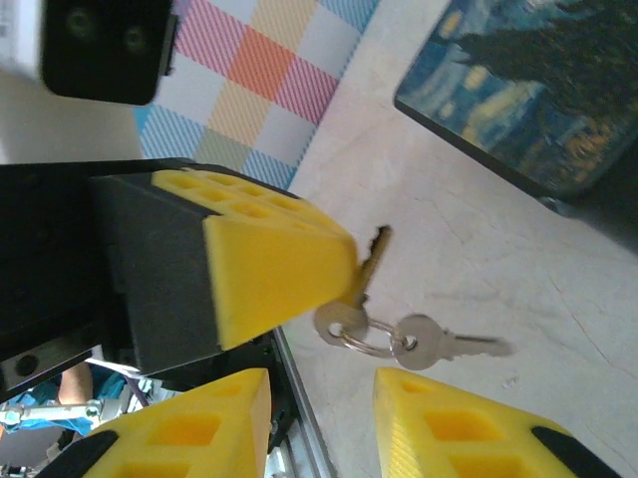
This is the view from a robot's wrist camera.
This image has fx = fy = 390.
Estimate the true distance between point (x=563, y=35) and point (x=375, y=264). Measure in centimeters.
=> approx. 14.3 cm
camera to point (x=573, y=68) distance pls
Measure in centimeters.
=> approx. 15.7 cm
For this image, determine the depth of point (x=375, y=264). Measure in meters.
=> approx. 0.108 m
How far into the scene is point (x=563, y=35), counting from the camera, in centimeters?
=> approx. 16.6 cm
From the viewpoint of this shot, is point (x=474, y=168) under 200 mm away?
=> nope
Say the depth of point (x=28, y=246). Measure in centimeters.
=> approx. 10.3 cm
